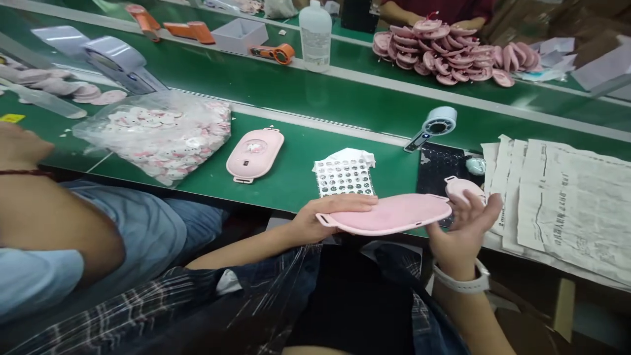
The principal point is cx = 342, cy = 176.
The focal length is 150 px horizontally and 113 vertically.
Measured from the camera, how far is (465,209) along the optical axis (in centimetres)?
25.8

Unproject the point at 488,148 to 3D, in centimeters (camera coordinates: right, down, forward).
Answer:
(41.5, -10.5, 43.6)

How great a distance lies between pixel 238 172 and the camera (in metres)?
0.329

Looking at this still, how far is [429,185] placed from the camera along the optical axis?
385 mm

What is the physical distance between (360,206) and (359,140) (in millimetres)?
314

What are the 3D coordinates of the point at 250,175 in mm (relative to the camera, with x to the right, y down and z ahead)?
(-199, -2, 331)

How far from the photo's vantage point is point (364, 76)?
0.603 meters

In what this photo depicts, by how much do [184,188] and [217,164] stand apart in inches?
3.47

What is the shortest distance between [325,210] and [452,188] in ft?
1.076

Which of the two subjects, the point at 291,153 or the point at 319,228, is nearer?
the point at 319,228

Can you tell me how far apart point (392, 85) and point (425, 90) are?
5.25 inches

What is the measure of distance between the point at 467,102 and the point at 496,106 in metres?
0.132

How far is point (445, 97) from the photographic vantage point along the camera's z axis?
601mm

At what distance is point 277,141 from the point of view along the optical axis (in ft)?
1.215

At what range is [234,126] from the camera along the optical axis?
15.89 inches

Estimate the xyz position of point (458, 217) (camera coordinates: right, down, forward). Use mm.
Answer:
(205, 96, 270)

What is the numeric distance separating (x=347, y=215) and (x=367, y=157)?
0.236 metres

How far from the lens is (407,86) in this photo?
61.9cm

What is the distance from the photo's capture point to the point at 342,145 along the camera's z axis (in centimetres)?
42.1
